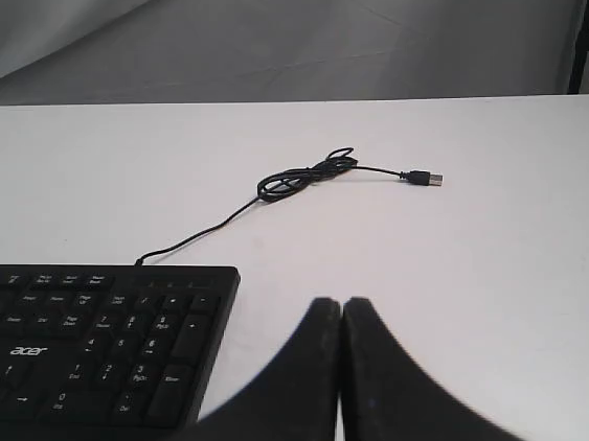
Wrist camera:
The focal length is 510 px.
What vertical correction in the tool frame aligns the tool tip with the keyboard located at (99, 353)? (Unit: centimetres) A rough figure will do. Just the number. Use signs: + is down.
11

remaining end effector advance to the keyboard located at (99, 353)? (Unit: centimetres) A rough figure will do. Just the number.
16

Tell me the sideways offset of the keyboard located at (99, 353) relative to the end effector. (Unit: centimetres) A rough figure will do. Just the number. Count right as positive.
-14

